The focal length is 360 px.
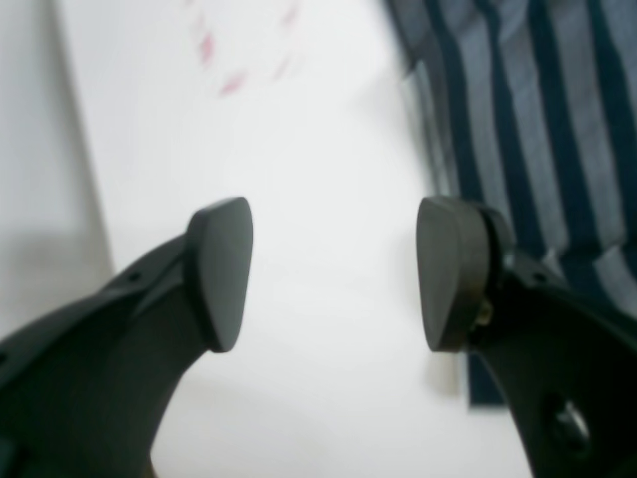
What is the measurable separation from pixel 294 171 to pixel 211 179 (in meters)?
0.076

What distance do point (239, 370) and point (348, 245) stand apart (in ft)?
0.467

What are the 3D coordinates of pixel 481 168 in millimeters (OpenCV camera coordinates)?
(97, -42, 208)

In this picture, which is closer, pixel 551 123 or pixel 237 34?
pixel 551 123

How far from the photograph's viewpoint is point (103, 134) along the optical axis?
34.9 centimetres

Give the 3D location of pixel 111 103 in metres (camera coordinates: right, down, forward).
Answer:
(-0.188, -0.124, 0.342)

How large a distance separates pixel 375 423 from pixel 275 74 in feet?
0.856

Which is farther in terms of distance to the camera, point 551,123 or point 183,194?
point 183,194

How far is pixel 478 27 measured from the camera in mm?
205

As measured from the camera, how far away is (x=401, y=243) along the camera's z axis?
0.234 meters

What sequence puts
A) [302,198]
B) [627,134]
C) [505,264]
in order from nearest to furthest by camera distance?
1. [505,264]
2. [627,134]
3. [302,198]

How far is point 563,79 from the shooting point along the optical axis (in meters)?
0.190

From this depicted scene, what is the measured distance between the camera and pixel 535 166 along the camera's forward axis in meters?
0.196

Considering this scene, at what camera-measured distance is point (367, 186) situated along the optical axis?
9.51 inches

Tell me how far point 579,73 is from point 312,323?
22.7 centimetres

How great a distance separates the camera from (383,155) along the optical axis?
235 mm

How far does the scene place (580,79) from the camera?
0.612ft
